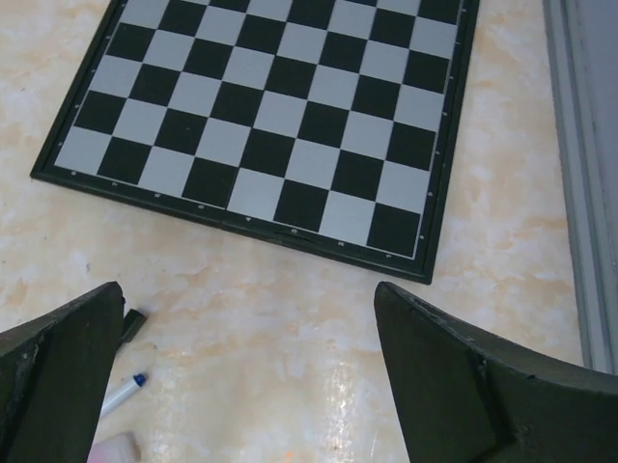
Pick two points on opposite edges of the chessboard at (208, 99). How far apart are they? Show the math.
True span ≈ 31.5 cm
Edge pixels: (76, 77), (454, 142)
Span in pixels = √((454 − 76)² + (142 − 77)²) = 384 px
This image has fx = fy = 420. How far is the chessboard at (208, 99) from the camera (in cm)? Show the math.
Depth = focal length × true span ÷ span in pixels = 420 × 31.5 ÷ 384 = 34.5 cm
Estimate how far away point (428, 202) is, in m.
0.32
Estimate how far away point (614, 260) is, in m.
0.32
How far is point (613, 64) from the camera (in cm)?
36.3
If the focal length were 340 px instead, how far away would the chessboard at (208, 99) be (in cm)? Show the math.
Depth = focal length × true span ÷ span in pixels = 340 × 31.5 ÷ 384 = 27.9 cm
